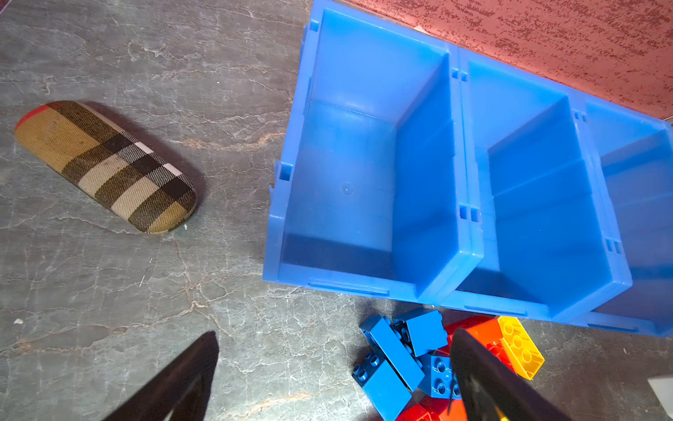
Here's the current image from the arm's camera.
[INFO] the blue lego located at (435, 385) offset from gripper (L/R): 93 mm to the right.
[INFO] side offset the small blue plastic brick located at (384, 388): 45 mm to the right.
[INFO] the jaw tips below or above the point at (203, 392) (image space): Above.
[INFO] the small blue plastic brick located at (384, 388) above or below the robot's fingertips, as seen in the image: Below.
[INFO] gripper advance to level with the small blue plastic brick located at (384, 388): 59 mm.
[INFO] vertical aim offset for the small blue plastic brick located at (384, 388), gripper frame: 144 mm down.
